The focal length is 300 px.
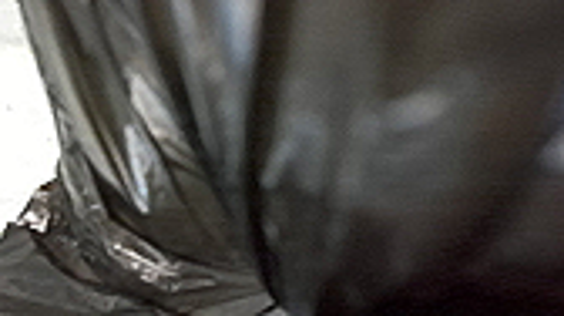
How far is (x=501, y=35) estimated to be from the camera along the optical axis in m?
0.069

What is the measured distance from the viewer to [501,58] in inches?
2.60

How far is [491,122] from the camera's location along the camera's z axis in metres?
0.067

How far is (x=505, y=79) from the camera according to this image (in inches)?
2.50

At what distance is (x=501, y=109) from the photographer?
6.6 centimetres

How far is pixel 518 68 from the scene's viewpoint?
64 mm
